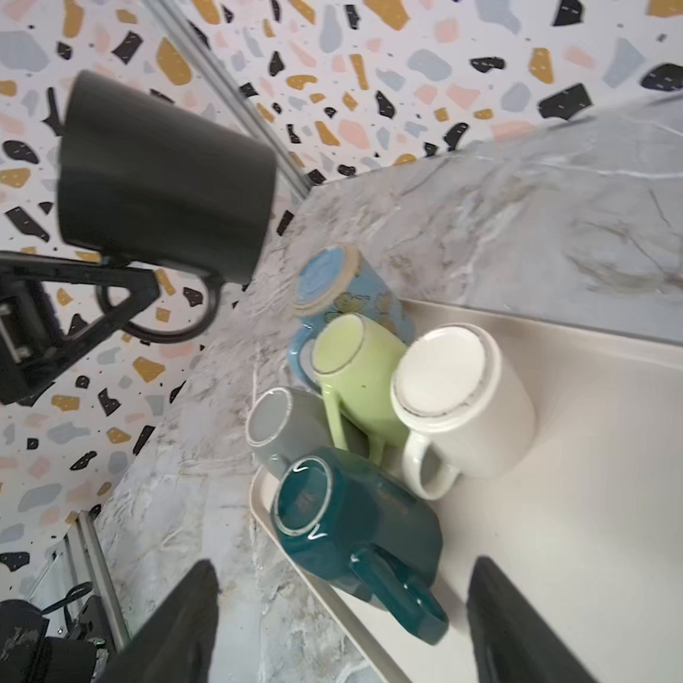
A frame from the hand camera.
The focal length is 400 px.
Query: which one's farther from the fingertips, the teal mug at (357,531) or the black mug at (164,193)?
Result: the black mug
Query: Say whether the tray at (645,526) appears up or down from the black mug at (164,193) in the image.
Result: down
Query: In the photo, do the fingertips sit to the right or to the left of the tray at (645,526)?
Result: left
